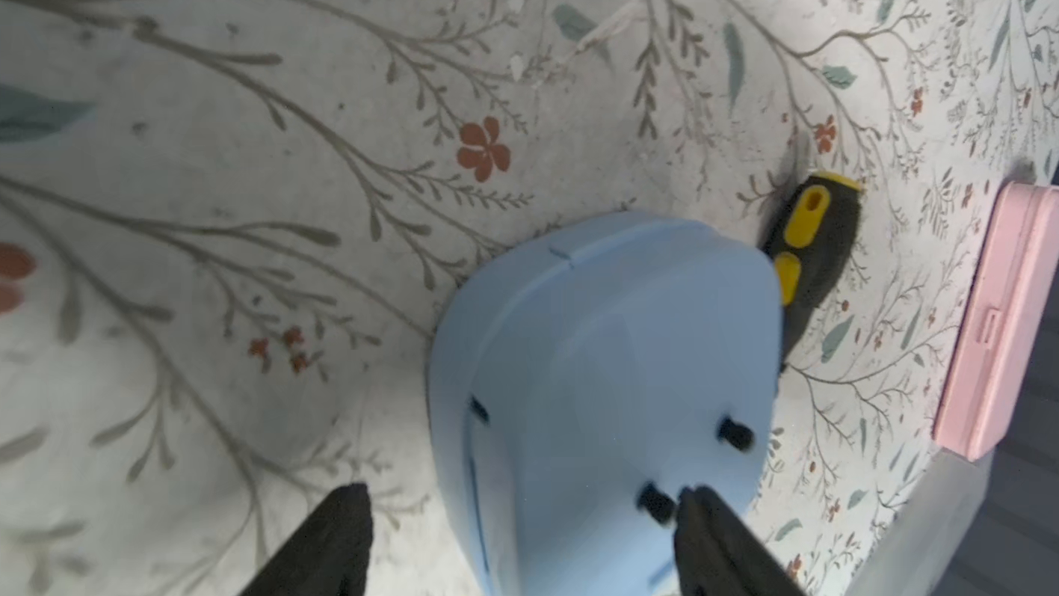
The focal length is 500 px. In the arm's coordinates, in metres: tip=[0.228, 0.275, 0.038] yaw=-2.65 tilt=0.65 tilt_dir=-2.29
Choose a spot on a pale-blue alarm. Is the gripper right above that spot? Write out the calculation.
Pale-blue alarm: pixel (601, 378)
Going straight down, the gripper lands at: (521, 501)
Gap right in the picture ≈ 0.018 m
Gap up in the picture ≈ 0.020 m
Picture right, in the arm's axes = (cos(yaw), sin(yaw)) = (cos(-2.65), sin(-2.65)) = (-0.882, -0.472)
Picture up, in the arm's axes = (-sin(yaw), cos(yaw)) = (0.472, -0.882)
Move = gap right × picture right + gap up × picture up = 0.018 × (-0.882, -0.472) + 0.020 × (0.472, -0.882) = (-0.006, -0.026) m
New position = tip + move = (0.228, 0.275) + (-0.006, -0.026) = (0.222, 0.249) m
Length of the move = √((-0.006)² + (-0.026)²) = 0.027 m
Lined up (within 0.02 m)? 0.027 ≥ 0.02, so no
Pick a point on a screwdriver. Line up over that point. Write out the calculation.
Screwdriver: pixel (808, 238)
Going straight down, the gripper lands at: (521, 501)
Gap right in the picture ≈ 0.141 m
Gap up in the picture ≈ 0.023 m
Picture right, in the arm's axes = (cos(yaw), sin(yaw)) = (cos(-2.65), sin(-2.65)) = (-0.882, -0.472)
Picture up, in the arm's axes = (-sin(yaw), cos(yaw)) = (0.472, -0.882)
Move = gap right × picture right + gap up × picture up = 0.141 × (-0.882, -0.472) + 0.023 × (0.472, -0.882) = (-0.114, -0.087) m
New position = tip + move = (0.228, 0.275) + (-0.114, -0.087) = (0.114, 0.188) m
Length of the move = √((-0.114)² + (-0.087)²) = 0.143 m
Lined up before moving (within 0.02 m)? 0.143 ≥ 0.02, so no
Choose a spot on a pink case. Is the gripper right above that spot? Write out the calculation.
Pink case: pixel (1006, 324)
Going straight down, the gripper lands at: (521, 501)
Gap right in the picture ≈ 0.430 m
Gap up in the picture ≈ -0.080 m, ignoring height (the point only appears above the landing spot because of the viewpoint)
Picture right, in the arm's axes = (cos(yaw), sin(yaw)) = (cos(-2.65), sin(-2.65)) = (-0.882, -0.472)
Picture up, in the arm's axes = (-sin(yaw), cos(yaw)) = (0.472, -0.882)
Move = gap right × picture right + gap up × picture up = 0.430 × (-0.882, -0.472) + (-0.080) × (0.472, -0.882) = (-0.417, -0.132) m
New position = tip + move = (0.228, 0.275) + (-0.417, -0.132) = (-0.189, 0.143) m
Length of the move = √((-0.417)² + (-0.132)²) = 0.437 m
Lined up (within 0.02 m)? 0.437 ≥ 0.02, so no
